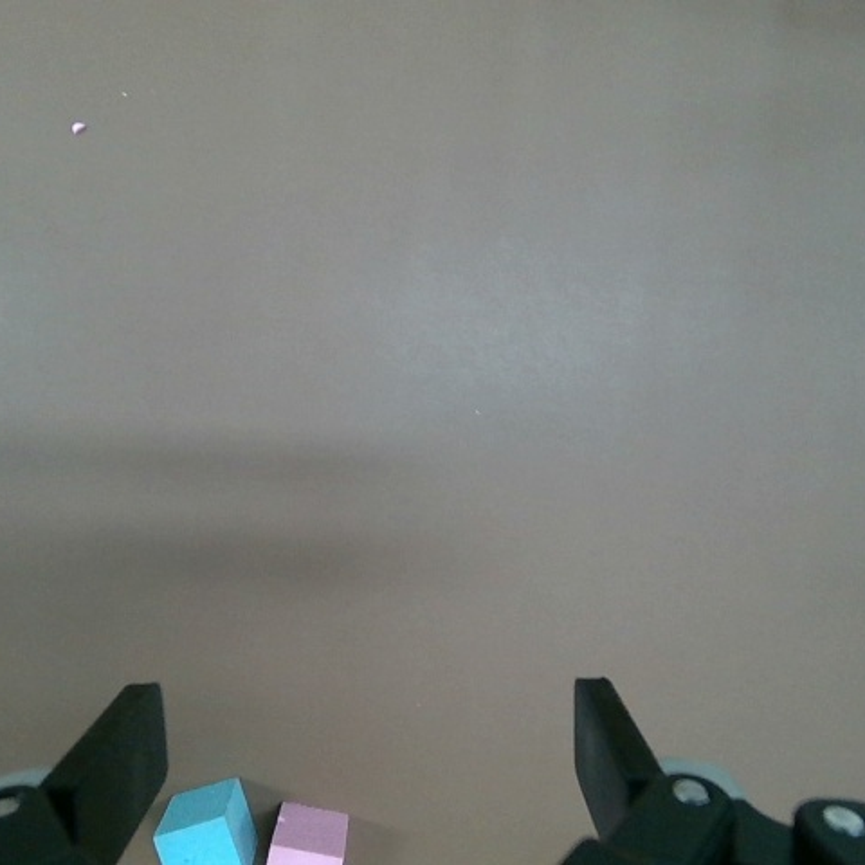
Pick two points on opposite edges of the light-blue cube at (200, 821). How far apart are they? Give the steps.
Real span ≈ 7.5 cm
Endpoints: (161, 821), (253, 821)
Span in the image = 253 − 161 = 92 px
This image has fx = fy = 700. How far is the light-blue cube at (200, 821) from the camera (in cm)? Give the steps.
Depth = focal length × real span ÷ span in the image = 700 × 7.5 ÷ 92 = 57.1 cm
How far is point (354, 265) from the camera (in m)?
0.57
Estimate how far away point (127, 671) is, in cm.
59.0
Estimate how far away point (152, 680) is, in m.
0.59
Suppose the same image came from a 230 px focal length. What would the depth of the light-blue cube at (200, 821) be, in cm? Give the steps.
Depth = focal length × real span ÷ span in the image = 230 × 7.5 ÷ 92 = 18.8 cm
